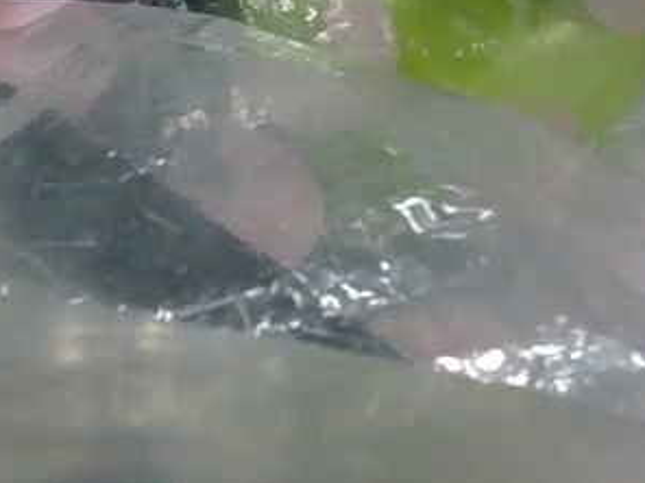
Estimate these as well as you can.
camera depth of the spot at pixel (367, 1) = 16 centimeters
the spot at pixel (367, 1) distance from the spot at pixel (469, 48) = 2 centimeters
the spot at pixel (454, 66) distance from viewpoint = 16 centimeters
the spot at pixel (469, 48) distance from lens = 16 centimeters
